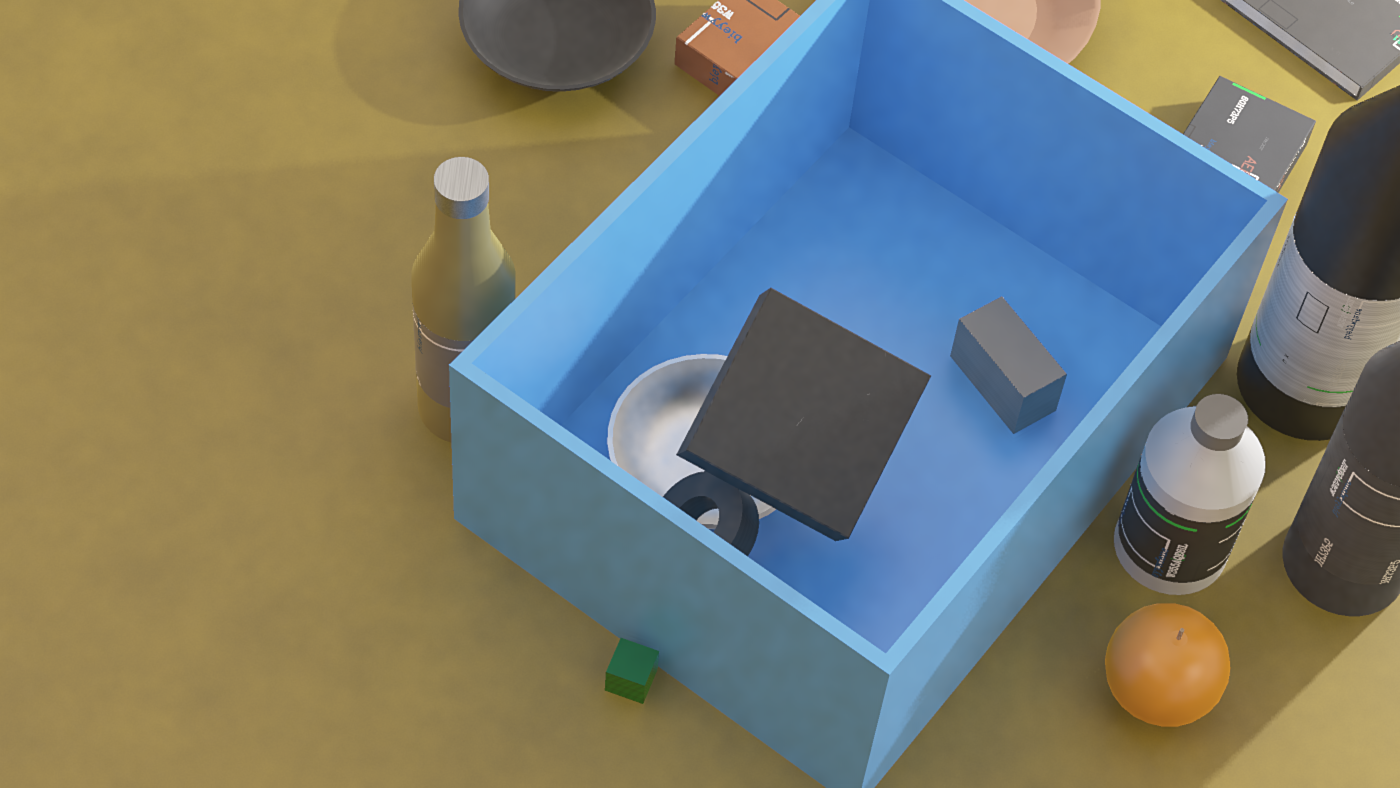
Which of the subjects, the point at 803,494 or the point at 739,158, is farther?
the point at 739,158

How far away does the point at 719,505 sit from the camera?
65.51 inches

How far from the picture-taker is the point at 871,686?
1522 mm

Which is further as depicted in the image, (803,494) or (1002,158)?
(1002,158)

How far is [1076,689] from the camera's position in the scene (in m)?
1.691

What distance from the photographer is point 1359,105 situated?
1618mm

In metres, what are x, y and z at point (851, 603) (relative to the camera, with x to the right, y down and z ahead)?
(0.090, 0.124, 1.710)

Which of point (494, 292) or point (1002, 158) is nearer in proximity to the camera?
point (494, 292)

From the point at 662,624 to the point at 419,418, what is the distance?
0.228 m

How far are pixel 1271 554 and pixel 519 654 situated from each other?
0.460m

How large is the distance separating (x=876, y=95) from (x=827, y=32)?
0.105m

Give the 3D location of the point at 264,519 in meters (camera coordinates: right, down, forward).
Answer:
(-0.260, 0.075, 1.721)

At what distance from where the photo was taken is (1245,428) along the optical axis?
1621 millimetres

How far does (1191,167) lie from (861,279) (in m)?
0.238

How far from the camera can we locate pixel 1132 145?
172.4cm

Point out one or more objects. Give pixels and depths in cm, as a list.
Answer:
- block (631, 670): 165.5 cm

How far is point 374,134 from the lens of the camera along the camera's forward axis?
1.880 meters

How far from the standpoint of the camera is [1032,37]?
1.948 metres
